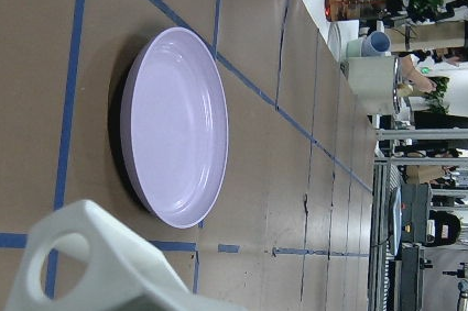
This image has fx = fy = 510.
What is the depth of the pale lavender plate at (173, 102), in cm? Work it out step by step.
True size ≈ 19.1 cm
Edge pixels: (173, 28), (173, 225)
Apparent size = 225 − 28 = 197 px
Depth = focal length × true size ÷ apparent size = 510 × 19.1 ÷ 197 = 49.4 cm
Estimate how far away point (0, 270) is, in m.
0.336
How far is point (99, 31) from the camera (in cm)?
41.7
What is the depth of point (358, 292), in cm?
174.7
